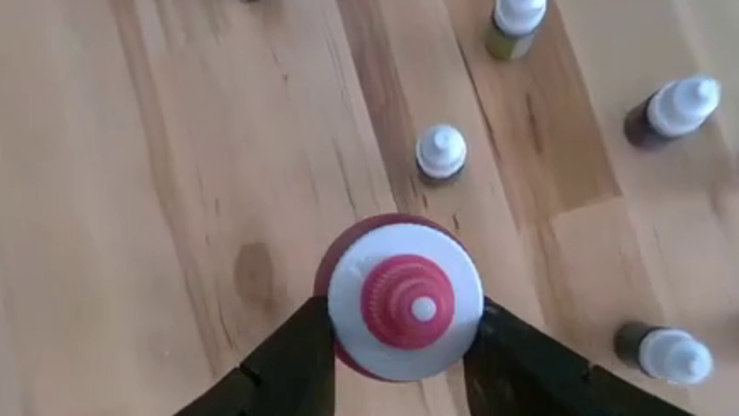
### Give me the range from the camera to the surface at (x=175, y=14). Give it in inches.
9.9 in

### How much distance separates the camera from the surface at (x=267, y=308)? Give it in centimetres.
23.2 cm

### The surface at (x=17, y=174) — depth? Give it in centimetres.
24.9 cm

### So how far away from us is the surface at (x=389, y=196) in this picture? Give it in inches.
9.2 in

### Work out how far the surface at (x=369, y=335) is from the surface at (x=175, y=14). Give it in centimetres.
21.4 cm

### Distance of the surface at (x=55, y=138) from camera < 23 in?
Yes

